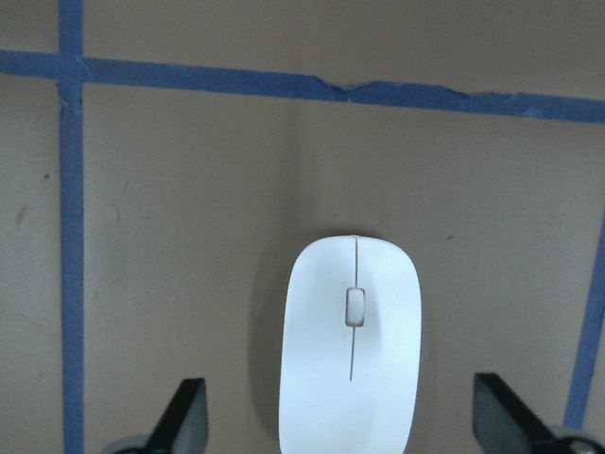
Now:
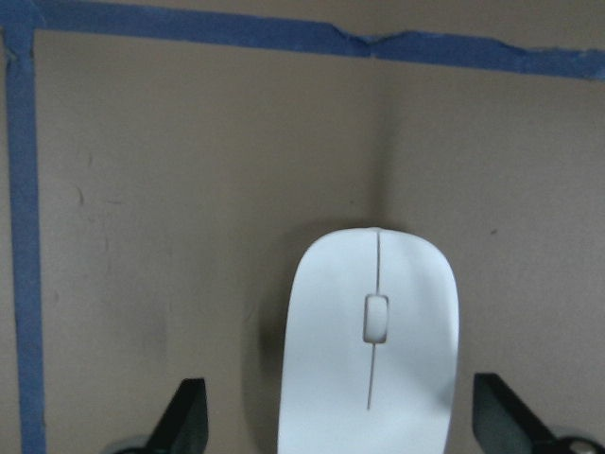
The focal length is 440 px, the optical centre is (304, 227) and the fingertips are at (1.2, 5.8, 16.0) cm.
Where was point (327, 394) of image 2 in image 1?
[317, 369]
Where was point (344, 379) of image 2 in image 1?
[330, 357]
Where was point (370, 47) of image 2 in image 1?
[347, 94]
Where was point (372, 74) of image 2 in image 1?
[349, 114]
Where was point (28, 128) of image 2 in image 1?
[77, 159]
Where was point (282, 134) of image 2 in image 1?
[279, 162]
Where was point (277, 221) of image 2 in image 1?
[276, 231]
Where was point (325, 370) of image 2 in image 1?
[316, 349]
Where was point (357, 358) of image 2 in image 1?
[341, 339]
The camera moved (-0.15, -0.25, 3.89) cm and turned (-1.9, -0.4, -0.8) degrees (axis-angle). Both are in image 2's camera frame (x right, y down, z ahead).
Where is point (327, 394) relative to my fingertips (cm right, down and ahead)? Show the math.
Match in image 1: (317, 369)
Lens distortion: small
With the camera's turn undone = (317, 369) rotated by (1.9, 0.4, 0.8) degrees = (318, 353)
Parallax in y = 353 − 394 = -41 px
Pixels from centre = 353 − 227 = 126 px
Depth = (focal length × move down − pixels from centre × move ahead) / parallax = (440 × (-0.25) − 126 × 3.89) / (-41) = (-110 − 490.14) / (-41) = -600.14 / (-41) = 14.6 cm
Right of the camera = (x − centre x) × depth / focal length = (327 − 304) × 14.6 / 440 = 0.8 cm
Down from the camera = (y − centre y) × depth / focal length = (394 − 227) × 14.6 / 440 = 5.5 cm
From the fingertips = (right, down, depth) − fingertips = (0.8, 5.5, 14.6) − (1.2, 5.8, 16.0) = (-0.4, -0.3, -1.4) cm
Is that point where the fingertips would close? yes
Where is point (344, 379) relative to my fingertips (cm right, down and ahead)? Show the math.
Match in image 1: (330, 357)
Lens distortion: small
With the camera's turn undone = (330, 357) rotated by (1.9, 0.4, 0.8) degrees = (331, 342)
Parallax in y = 342 − 379 = -37 px
Pixels from centre = 342 − 227 = 115 px
Depth = (focal length × move down − pixels from centre × move ahead) / parallax = (440 × (-0.25) − 115 × 3.89) / (-37) = (-110 − 447.35) / (-37) = -557.35 / (-37) = 15.1 cm
Right of the camera = (x − centre x) × depth / focal length = (344 − 304) × 15.1 / 440 = 1.4 cm
Down from the camera = (y − centre y) × depth / focal length = (379 − 227) × 15.1 / 440 = 5.2 cm
From the fingertips = (right, down, depth) − fingertips = (1.4, 5.2, 15.1) − (1.2, 5.8, 16.0) = (0.2, -0.6, -0.9) cm
Is that point where the fingertips would close? yes
